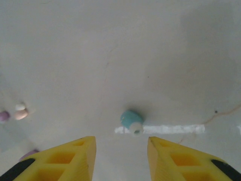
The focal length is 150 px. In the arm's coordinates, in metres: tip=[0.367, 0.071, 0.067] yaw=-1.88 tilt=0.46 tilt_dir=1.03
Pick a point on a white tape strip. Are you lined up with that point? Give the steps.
White tape strip: at (169, 129)
Going straight down, the gripper lands at: (144, 110)
Offset right in the picture ≈ 0.023 m
Offset up in the picture ≈ -0.014 m
Picture right, in the arm's axes = (cos(yaw), sin(yaw)) = (cos(-1.88), sin(-1.88)) = (-0.304, -0.953)
Picture up, in the arm's axes = (-sin(yaw), cos(yaw)) = (0.953, -0.304)
Move = offset right × picture right + offset up × picture up = 0.023 × (-0.304, -0.953) + (-0.014) × (0.953, -0.304) = (-0.020, -0.018) m
Target = tip + move = (0.367, 0.071) + (-0.020, -0.018) = (0.347, 0.053) m
Length of the move = √((-0.020)² + (-0.018)²) = 0.027 m
Lined up (within 0.02 m)? 0.027 ≥ 0.02, so no
